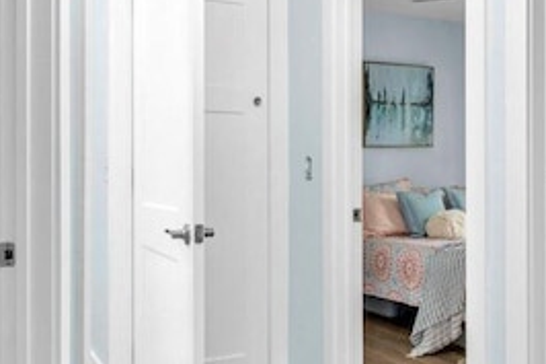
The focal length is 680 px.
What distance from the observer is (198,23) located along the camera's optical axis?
208cm

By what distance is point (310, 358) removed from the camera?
10.0 feet

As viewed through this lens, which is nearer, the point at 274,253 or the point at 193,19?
the point at 193,19

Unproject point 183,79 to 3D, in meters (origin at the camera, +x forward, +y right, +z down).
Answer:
(2.14, -0.25, -0.31)

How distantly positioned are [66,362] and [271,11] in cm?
200

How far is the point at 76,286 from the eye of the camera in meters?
1.96

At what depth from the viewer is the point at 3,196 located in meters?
1.66

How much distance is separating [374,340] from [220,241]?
1.60 meters

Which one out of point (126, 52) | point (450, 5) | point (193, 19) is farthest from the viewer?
point (450, 5)

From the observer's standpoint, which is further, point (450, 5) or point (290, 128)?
point (450, 5)

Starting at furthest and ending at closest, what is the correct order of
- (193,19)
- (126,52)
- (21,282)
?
(126,52), (193,19), (21,282)

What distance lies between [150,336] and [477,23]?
160 cm

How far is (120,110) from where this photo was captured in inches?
116

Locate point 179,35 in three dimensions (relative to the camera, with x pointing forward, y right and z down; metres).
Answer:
(2.20, -0.27, -0.45)

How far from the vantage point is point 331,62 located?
9.31 ft

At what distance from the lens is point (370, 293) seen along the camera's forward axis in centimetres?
480

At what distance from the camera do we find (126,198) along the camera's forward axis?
295 centimetres

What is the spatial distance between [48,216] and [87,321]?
1.67 ft

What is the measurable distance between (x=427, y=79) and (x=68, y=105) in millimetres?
4865

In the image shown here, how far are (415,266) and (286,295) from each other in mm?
1383

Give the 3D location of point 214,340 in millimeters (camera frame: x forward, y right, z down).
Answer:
(3228, -248, 722)

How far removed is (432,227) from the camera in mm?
4901

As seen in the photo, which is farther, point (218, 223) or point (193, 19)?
point (218, 223)
